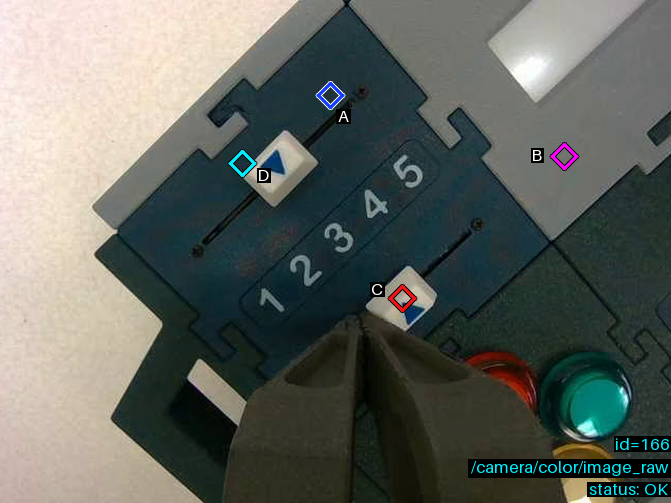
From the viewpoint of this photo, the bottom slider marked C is 142 mm away.
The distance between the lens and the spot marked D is 141 mm.
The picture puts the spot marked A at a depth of 140 mm.
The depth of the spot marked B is 148 mm.
